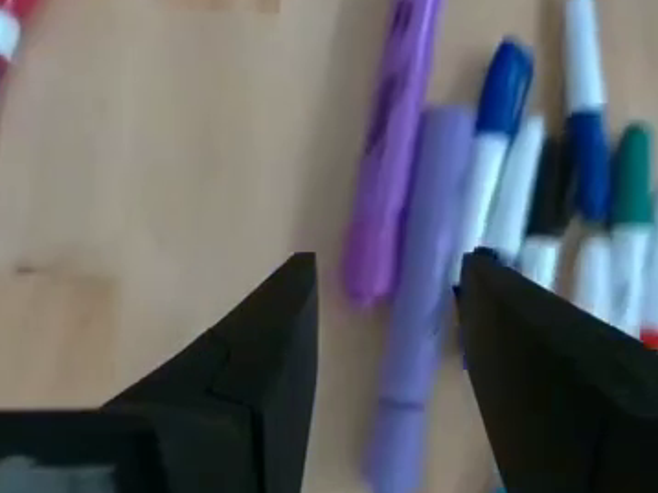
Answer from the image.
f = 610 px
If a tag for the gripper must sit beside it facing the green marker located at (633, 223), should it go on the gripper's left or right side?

right

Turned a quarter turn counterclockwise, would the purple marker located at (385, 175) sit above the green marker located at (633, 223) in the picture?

no

